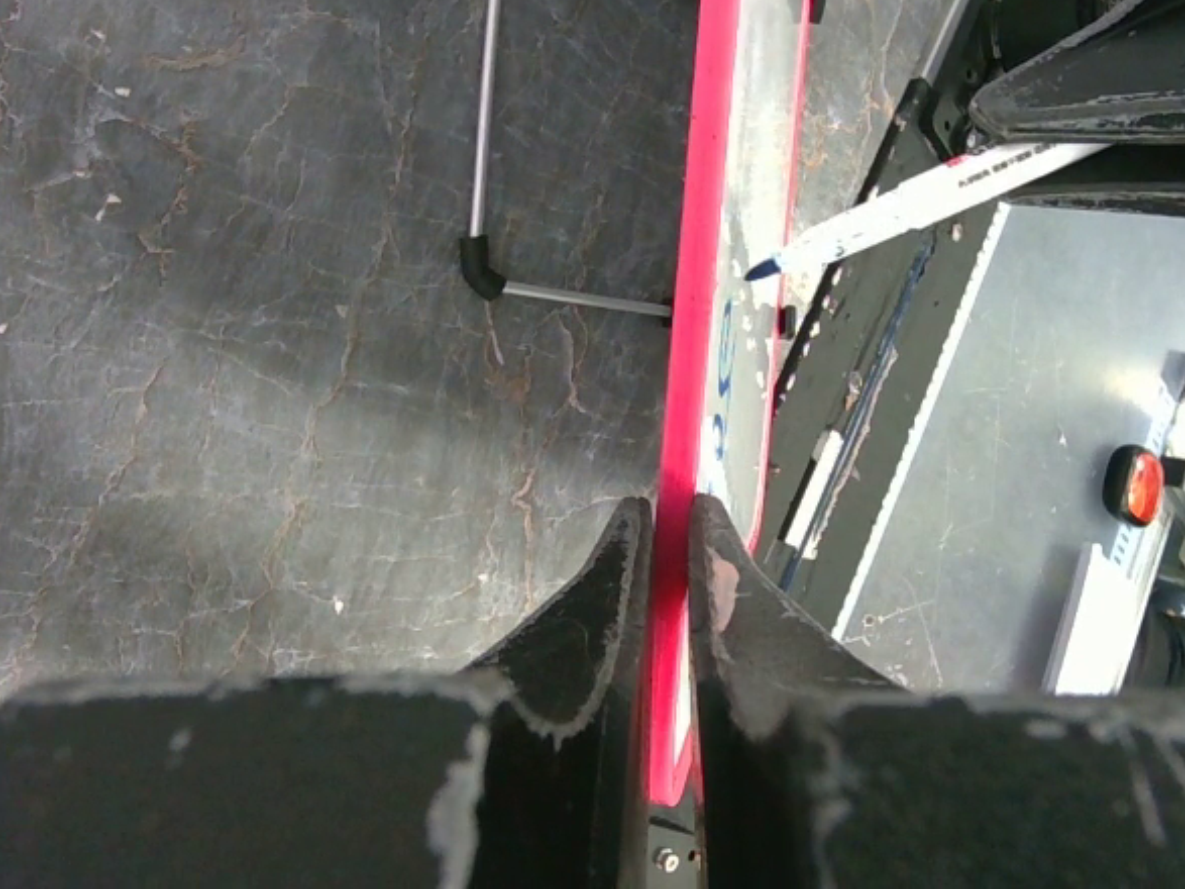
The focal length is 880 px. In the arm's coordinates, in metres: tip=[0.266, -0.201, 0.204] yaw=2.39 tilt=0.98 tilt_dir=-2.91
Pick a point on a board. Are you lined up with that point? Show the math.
Board: at (707, 344)
Going straight down, the gripper lands at: (311, 414)
Error right in the image ≈ 0.003 m
Error up in the image ≈ 0.029 m
Image right, in the arm's axes = (cos(yaw), sin(yaw)) = (cos(2.39), sin(2.39)) = (-0.731, 0.683)
Image up, in the arm's axes = (-sin(yaw), cos(yaw)) = (-0.683, -0.731)
Move = error right · image right + error up · image up = 0.003 · (-0.731, 0.683) + 0.029 · (-0.683, -0.731) = (-0.022, -0.019) m
New position = tip + move = (0.266, -0.201) + (-0.022, -0.019) = (0.244, -0.220) m
Length of the move = √((-0.022)² + (-0.019)²) = 0.029 m
Lined up (within 0.02 m)? 0.029 ≥ 0.02, so no
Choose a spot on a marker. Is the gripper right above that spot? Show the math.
Marker: at (980, 176)
Going straight down, the gripper lands at: (311, 414)
Error right in the image ≈ 0.067 m
Error up in the image ≈ 0.060 m
Image right, in the arm's axes = (cos(yaw), sin(yaw)) = (cos(2.39), sin(2.39)) = (-0.731, 0.683)
Image up, in the arm's axes = (-sin(yaw), cos(yaw)) = (-0.683, -0.731)
Move = error right · image right + error up · image up = 0.067 · (-0.731, 0.683) + 0.060 · (-0.683, -0.731) = (-0.090, 0.002) m
New position = tip + move = (0.266, -0.201) + (-0.090, 0.002) = (0.176, -0.199) m
Length of the move = √((-0.090)² + 0.002²) = 0.090 m
Lined up (within 0.02 m)? 0.090 ≥ 0.02, so no
